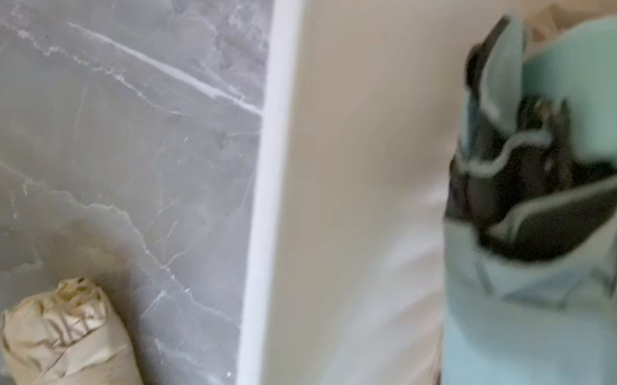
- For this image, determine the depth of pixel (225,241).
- Approximately 30.4 cm.
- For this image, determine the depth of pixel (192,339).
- Approximately 32.7 cm.
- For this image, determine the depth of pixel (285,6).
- Approximately 8.8 cm.
